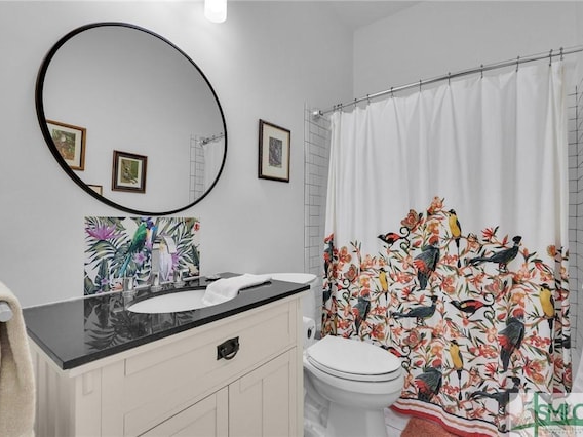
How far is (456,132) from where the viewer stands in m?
1.71

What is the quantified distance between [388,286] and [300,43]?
5.48ft

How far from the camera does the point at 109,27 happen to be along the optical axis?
1.14 m

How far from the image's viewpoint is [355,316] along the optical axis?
199 centimetres

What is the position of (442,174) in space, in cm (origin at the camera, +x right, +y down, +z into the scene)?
(84, -24, 173)

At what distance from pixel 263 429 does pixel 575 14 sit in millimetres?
2785

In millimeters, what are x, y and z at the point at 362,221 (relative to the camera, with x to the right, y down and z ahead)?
(452, 15, 1972)

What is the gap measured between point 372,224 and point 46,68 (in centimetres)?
169

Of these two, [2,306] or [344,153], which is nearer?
[2,306]

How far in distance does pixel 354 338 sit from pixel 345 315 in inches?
5.8

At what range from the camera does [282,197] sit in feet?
6.28

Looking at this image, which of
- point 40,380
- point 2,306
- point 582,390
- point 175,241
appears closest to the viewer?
point 2,306

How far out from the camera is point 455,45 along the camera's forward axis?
224 centimetres

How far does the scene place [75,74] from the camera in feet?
3.47

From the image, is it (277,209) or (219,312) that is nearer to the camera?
(219,312)

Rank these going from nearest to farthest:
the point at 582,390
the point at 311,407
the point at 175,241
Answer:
the point at 582,390
the point at 175,241
the point at 311,407

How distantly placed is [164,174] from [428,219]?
1.40 m

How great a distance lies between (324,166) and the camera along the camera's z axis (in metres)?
2.35

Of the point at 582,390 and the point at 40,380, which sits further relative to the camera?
the point at 582,390

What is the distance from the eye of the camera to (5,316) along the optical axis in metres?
0.46

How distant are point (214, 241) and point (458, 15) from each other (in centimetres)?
231

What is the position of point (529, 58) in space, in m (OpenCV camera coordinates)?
(1.22, -0.82, 1.62)

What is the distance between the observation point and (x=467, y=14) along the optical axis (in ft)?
7.18
